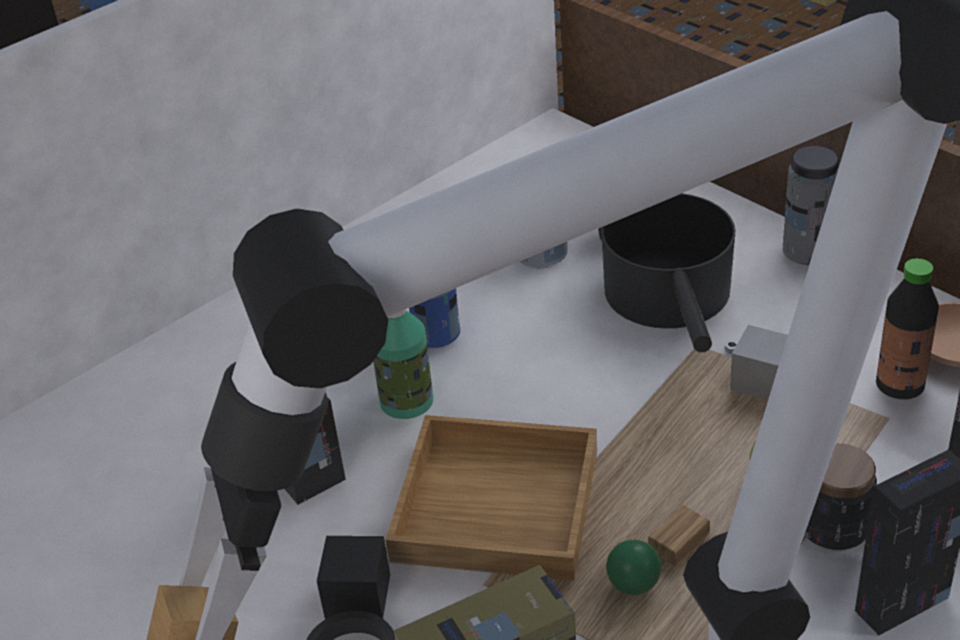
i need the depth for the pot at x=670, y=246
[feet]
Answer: 6.2
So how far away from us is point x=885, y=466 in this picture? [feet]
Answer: 5.1
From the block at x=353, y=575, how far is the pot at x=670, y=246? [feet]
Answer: 2.3
